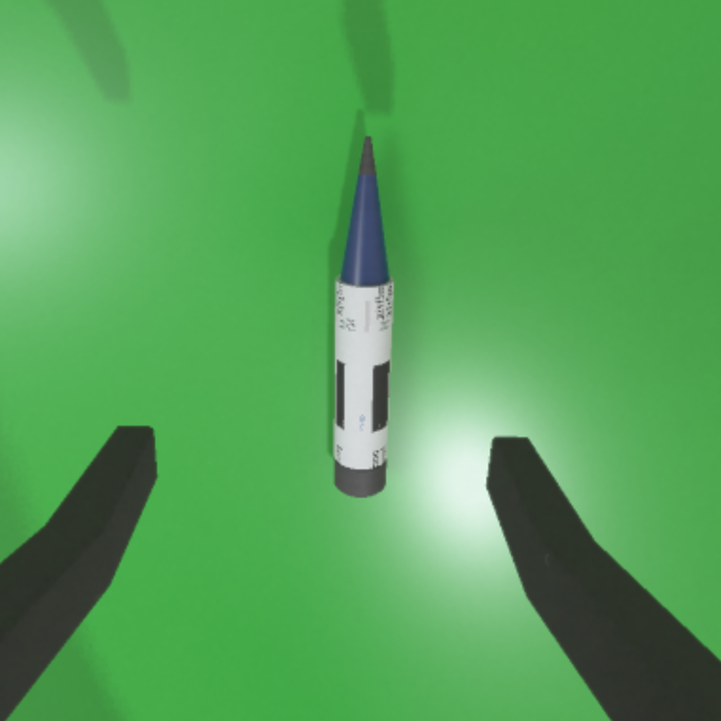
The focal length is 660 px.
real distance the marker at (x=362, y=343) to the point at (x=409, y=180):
0.051 metres.
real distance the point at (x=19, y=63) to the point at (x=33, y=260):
0.059 metres.
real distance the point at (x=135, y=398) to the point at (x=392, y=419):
0.088 metres.
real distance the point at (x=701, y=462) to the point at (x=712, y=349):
0.043 metres.
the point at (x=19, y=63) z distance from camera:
0.181 metres.
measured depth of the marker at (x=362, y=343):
0.198 metres.
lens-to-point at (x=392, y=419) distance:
0.228 metres.
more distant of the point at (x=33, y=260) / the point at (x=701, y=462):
The point at (x=701, y=462).
